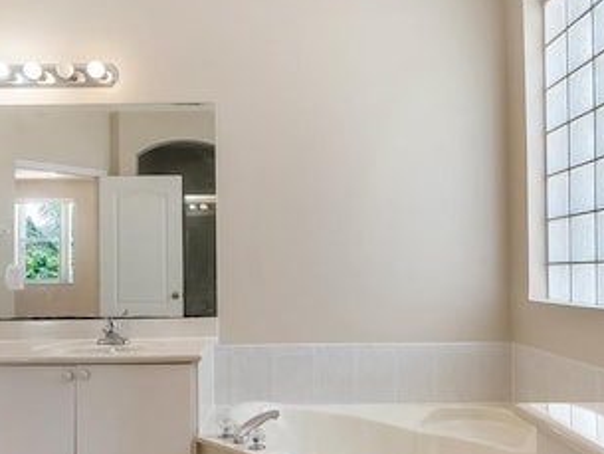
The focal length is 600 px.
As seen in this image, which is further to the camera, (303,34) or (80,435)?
(303,34)

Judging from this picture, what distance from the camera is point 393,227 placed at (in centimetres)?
285

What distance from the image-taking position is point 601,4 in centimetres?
231

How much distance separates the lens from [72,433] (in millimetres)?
2228

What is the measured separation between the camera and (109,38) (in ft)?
9.53

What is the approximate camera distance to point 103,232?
2831 millimetres

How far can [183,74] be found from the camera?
2895mm

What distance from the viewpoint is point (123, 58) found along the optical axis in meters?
2.90

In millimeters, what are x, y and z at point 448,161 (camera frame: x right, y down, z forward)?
(699, -306, 2880)

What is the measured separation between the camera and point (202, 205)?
2843mm

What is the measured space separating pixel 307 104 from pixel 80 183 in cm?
115

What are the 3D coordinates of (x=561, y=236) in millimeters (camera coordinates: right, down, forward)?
(1123, 47, 2593)

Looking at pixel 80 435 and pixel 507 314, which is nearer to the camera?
pixel 80 435

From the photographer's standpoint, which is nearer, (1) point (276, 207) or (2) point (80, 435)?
(2) point (80, 435)

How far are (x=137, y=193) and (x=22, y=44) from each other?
89 centimetres

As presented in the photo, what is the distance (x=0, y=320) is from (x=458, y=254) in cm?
221

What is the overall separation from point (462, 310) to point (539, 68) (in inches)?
45.2

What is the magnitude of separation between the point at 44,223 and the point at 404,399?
75.1 inches

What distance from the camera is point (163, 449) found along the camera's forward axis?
2.23 metres

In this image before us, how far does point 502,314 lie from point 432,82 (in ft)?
3.79

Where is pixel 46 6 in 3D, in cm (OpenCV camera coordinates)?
(-121, -104, 290)
